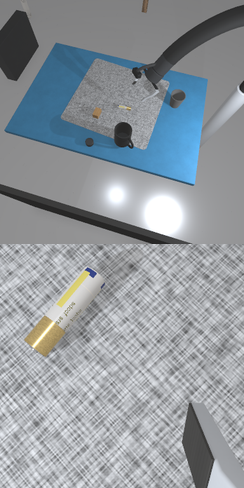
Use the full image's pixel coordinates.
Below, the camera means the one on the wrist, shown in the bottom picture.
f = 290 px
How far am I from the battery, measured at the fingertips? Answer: 101 mm
